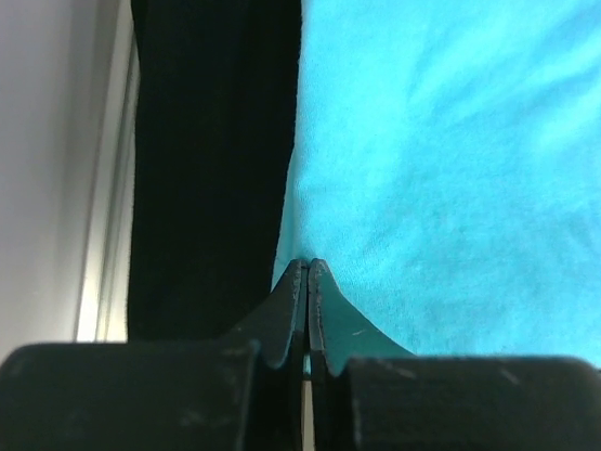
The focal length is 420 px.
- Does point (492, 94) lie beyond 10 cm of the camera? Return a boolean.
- true
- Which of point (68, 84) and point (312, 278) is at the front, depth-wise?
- point (312, 278)
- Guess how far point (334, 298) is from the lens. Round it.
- 11 cm or so.
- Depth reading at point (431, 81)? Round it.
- About 17 cm from the camera.
